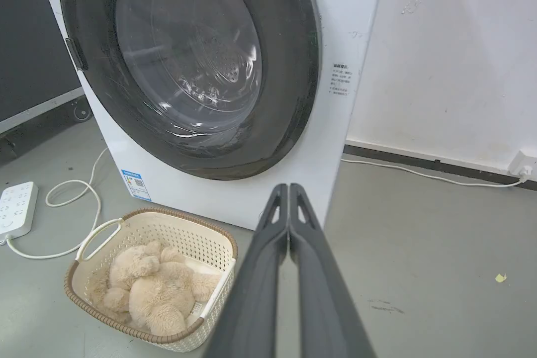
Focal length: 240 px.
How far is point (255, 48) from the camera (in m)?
0.419
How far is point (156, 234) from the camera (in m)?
0.611
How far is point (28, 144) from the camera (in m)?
1.042
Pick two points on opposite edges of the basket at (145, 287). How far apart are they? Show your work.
True size ≈ 25.4 cm
Opposite edges: (125, 333), (179, 212)
Apparent size = √((179 - 125)² + (333 - 212)²) = 133 px
